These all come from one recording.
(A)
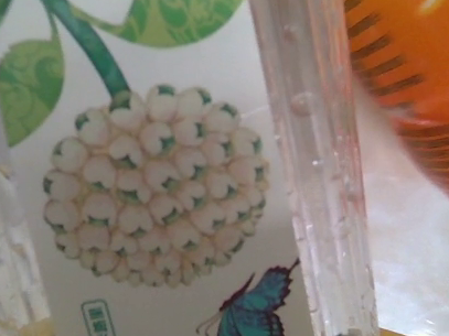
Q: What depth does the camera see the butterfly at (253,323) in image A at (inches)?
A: 2.0 inches
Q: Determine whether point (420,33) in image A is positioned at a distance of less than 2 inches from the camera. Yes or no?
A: No
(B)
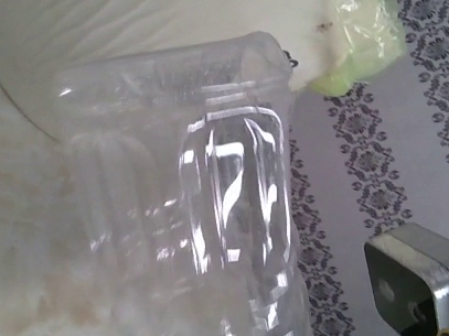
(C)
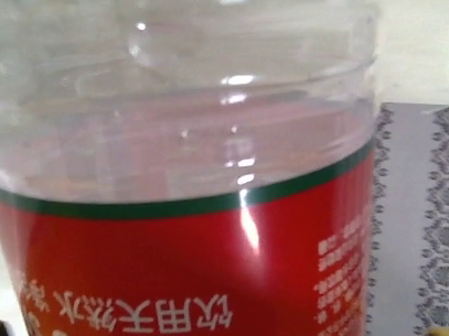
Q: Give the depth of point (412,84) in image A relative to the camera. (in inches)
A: 3.6 inches
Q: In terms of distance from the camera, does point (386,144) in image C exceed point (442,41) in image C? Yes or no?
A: Yes
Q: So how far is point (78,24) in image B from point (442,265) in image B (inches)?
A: 11.0 inches
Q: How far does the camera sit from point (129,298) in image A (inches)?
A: 1.9 inches
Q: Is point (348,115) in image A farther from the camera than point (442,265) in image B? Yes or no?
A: No
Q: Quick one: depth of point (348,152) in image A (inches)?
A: 4.4 inches
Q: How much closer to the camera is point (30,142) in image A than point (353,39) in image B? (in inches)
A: 9.1 inches
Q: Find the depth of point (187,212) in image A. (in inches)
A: 1.9 inches
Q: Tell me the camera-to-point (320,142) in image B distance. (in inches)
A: 27.1 inches
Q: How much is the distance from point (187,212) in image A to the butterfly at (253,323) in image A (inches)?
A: 0.6 inches
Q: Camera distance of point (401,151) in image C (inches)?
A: 27.4 inches
